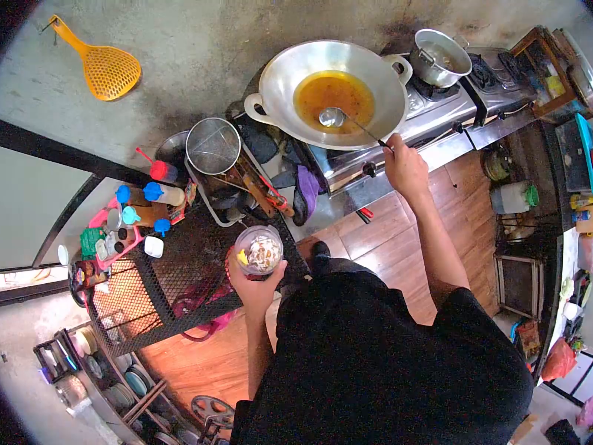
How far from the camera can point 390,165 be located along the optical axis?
396 millimetres

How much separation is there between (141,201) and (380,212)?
1.365m

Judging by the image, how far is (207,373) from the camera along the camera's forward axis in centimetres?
143.2

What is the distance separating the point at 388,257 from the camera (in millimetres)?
1494

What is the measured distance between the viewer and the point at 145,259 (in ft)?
2.522

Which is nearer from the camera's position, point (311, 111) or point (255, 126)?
point (311, 111)

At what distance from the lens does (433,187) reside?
4.962ft

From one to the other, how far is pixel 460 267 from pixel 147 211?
918mm

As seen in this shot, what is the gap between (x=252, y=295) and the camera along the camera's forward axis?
41.9cm

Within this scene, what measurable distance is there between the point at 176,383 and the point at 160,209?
170.7 cm

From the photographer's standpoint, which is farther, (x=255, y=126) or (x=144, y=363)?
(x=144, y=363)

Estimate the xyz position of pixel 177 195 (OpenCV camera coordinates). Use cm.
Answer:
(-42.7, -9.5, 73.6)

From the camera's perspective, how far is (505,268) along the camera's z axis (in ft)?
4.221

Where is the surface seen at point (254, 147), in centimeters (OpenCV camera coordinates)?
(-15.1, -26.3, 76.6)

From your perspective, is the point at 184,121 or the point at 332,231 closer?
the point at 184,121

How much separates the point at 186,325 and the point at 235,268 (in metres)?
0.566

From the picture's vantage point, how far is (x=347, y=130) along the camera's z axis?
1.865 ft

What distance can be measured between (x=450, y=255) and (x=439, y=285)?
6.3 centimetres

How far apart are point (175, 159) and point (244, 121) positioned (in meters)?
0.283

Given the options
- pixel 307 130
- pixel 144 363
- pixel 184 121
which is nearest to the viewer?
pixel 307 130

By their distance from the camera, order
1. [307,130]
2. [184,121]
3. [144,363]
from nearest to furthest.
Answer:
[307,130], [184,121], [144,363]

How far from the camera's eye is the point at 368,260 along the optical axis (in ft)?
4.971

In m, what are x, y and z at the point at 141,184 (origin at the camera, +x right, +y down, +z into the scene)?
(-0.495, -0.121, 0.595)
